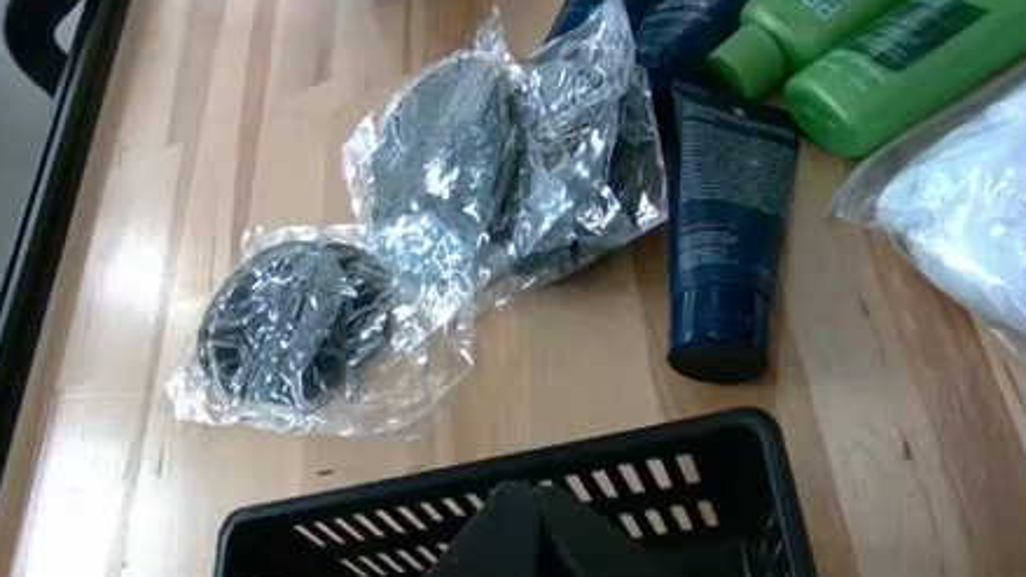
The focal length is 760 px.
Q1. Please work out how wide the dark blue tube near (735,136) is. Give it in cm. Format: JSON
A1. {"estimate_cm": 3.4}

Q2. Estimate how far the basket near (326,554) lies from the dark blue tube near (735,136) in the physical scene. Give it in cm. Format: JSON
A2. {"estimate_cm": 18.3}

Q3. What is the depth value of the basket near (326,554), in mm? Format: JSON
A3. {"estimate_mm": 233}

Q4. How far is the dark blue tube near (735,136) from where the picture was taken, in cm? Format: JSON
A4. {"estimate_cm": 23.8}

